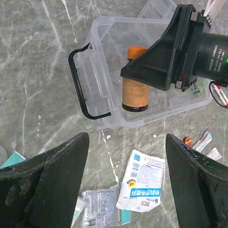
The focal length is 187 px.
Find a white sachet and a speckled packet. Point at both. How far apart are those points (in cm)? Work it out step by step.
White sachet: at (141, 183), depth ≈ 36.8 cm
Speckled packet: at (94, 204), depth ≈ 32.1 cm
Offset across the image ≈ 8.6 cm
Depth offset = 36.8 − 32.1 = 4.7 cm
Straight-line distance = √(offset across the image² + depth offset²) = √(8.6² + 4.7²) = 9.8 cm
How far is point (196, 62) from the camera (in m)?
0.231
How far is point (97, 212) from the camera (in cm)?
32.2
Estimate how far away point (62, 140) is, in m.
0.324
